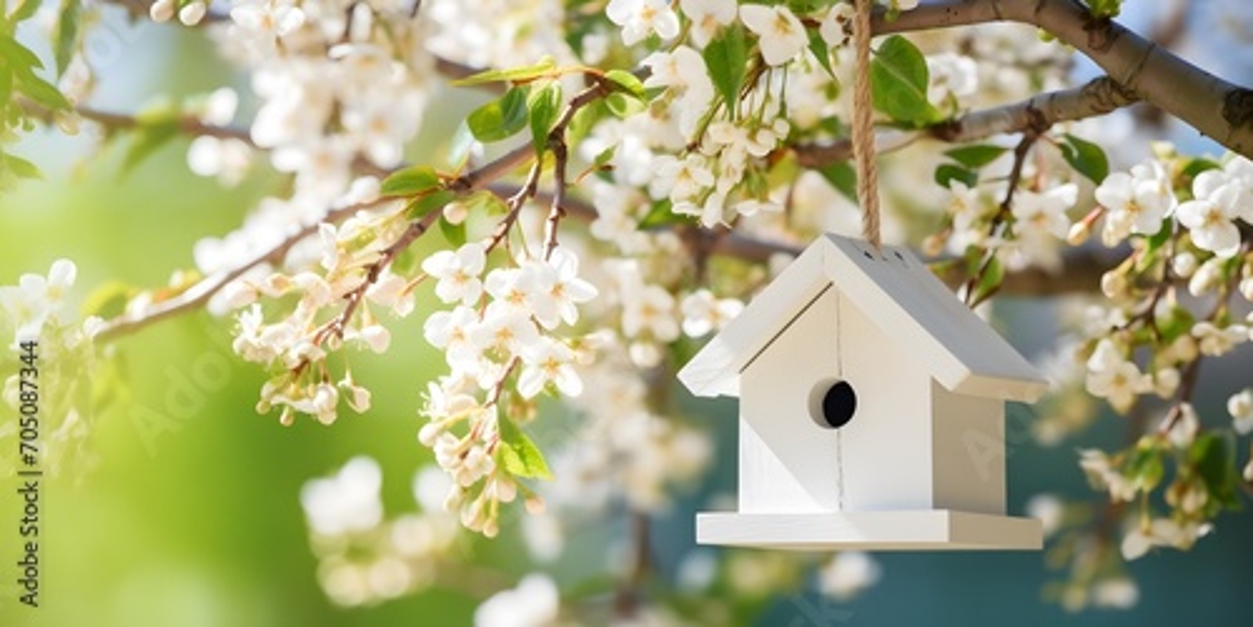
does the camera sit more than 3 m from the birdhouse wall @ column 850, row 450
no
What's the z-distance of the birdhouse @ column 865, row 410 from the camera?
1.47 m
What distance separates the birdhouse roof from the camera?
1.44 m
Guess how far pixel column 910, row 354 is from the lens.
1.44 m
